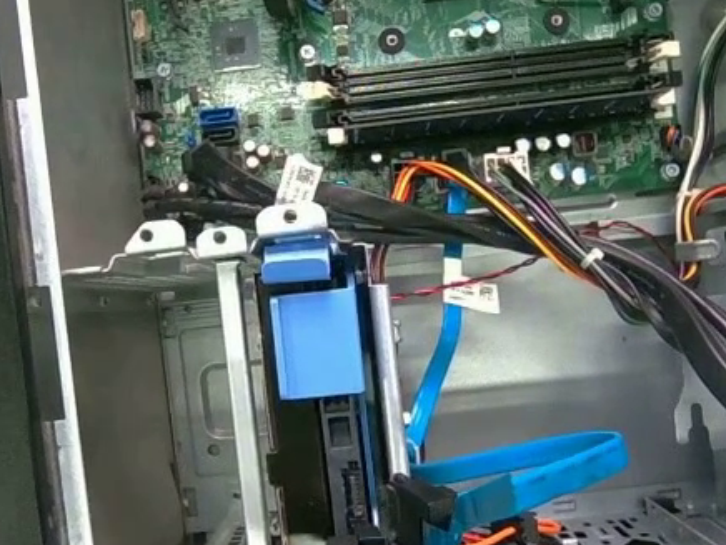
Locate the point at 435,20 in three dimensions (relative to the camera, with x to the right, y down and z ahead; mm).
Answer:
(33, -114, 309)

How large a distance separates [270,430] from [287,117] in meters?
0.176

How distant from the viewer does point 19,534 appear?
143mm

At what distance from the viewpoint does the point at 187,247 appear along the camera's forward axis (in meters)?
0.164

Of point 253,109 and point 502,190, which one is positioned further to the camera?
point 253,109

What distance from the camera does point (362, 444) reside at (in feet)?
0.550

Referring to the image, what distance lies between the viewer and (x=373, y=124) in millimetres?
285

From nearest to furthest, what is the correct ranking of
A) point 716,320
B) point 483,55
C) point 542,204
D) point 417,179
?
1. point 716,320
2. point 542,204
3. point 417,179
4. point 483,55

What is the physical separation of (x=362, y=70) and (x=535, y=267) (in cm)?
12.3

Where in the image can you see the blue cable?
[535, 465]

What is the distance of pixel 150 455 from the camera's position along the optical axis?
0.265 meters

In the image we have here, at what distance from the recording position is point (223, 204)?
0.816ft

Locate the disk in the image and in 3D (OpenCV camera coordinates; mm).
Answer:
(310, 332), at (-13, 15, 162)

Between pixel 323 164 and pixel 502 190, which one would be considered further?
pixel 323 164

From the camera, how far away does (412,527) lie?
130 millimetres

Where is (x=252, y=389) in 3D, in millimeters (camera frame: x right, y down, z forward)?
(-28, 30, 166)

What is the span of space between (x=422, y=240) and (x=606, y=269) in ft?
0.225

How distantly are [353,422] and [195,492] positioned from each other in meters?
0.178

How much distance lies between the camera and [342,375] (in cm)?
16.2
